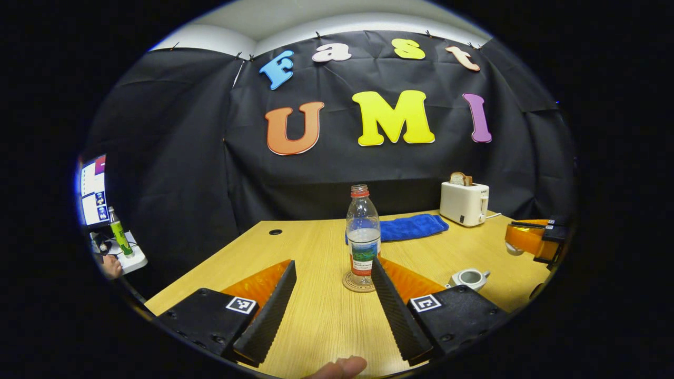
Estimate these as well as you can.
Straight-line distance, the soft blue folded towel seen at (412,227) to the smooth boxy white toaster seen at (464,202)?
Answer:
8.6in
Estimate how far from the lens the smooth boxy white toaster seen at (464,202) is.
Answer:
17.7in
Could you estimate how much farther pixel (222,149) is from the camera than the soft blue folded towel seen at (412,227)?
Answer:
8.1in
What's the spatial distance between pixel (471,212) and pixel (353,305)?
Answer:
19.5in
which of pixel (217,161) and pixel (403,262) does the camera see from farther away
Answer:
pixel (217,161)
